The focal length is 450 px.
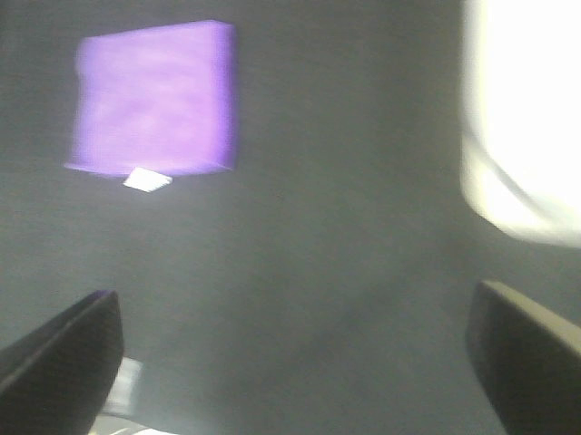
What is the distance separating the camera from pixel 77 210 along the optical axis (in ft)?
1.654

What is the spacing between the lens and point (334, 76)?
1.478ft

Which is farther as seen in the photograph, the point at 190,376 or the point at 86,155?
the point at 86,155

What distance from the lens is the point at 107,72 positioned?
1.688ft

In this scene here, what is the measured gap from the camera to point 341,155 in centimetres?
43.4

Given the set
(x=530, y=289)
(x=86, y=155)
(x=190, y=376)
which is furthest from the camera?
(x=86, y=155)

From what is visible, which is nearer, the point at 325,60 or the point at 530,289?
the point at 530,289

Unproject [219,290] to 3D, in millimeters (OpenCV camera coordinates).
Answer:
(-70, 87, 445)

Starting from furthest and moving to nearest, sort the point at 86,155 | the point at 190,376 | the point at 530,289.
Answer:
1. the point at 86,155
2. the point at 190,376
3. the point at 530,289

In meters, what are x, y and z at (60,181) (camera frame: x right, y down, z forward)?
(-0.260, -0.023, 0.518)

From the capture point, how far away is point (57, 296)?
487 millimetres

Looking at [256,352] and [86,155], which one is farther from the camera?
[86,155]

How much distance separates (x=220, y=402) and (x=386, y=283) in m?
0.190

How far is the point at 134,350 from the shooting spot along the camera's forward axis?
1.490 ft

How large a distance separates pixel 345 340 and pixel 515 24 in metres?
0.322

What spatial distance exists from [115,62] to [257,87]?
0.170m

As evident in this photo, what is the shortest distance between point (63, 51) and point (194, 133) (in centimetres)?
22.4

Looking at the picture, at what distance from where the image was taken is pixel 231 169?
0.462m

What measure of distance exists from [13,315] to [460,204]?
1.555 ft

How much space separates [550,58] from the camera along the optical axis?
1.296 feet

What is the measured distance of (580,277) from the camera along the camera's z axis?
36.4 centimetres

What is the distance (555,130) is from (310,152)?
0.690 ft

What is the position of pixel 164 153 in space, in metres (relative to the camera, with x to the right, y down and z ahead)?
(-0.133, -0.051, 0.480)
